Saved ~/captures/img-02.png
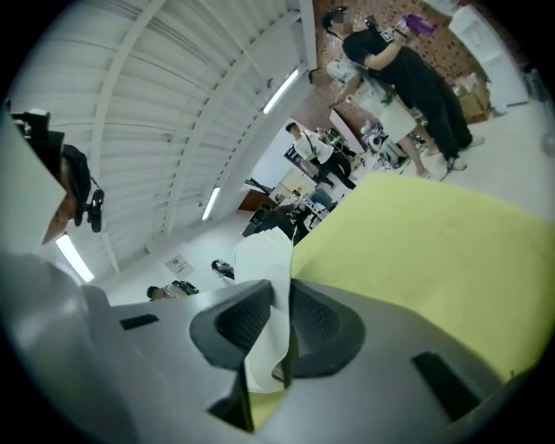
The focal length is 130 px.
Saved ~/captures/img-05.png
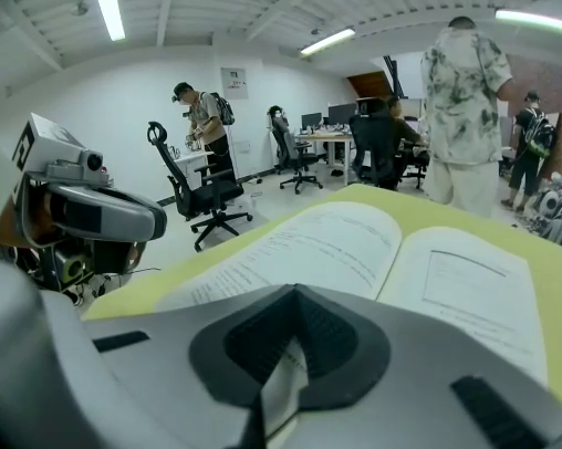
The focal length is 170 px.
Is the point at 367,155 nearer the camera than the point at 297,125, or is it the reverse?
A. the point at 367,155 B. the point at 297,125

A

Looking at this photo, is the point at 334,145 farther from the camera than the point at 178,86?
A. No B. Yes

B

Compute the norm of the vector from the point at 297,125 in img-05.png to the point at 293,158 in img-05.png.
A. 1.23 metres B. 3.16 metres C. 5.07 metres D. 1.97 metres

D

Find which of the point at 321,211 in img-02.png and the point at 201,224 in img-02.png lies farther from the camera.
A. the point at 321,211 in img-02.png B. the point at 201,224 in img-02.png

B

